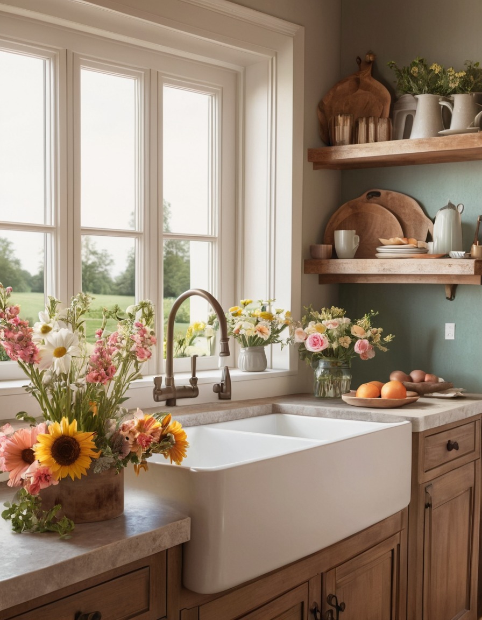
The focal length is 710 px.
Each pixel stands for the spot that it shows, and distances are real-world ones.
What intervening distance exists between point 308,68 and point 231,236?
2.68 ft

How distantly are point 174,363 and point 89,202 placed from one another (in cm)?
74

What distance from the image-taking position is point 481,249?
9.39ft

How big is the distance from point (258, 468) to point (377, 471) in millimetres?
597

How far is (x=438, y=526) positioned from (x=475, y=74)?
1815 mm

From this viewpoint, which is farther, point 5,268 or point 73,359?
point 5,268

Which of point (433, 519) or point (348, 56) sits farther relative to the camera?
point (348, 56)

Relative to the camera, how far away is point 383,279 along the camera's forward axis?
3121mm

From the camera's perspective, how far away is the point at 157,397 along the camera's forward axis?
2467mm

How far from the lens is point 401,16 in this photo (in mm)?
3219

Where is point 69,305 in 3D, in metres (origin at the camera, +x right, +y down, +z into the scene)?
(-0.61, -0.02, 2.52)

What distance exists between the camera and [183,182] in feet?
9.89

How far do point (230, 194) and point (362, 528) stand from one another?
165 centimetres

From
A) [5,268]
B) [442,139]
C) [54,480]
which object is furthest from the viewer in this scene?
[442,139]

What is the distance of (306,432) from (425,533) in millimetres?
540

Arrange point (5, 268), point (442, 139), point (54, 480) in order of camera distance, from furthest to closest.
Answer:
point (442, 139), point (5, 268), point (54, 480)

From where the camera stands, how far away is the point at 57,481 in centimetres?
139

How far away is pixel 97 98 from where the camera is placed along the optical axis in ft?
8.83

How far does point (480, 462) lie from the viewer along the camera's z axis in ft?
9.41

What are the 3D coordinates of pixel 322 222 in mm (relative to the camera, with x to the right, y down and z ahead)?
(374, -401, 3270)

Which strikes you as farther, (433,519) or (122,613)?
(433,519)

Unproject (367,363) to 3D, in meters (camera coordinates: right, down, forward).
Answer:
(0.59, 0.25, 3.35)

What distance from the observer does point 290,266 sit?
307 centimetres
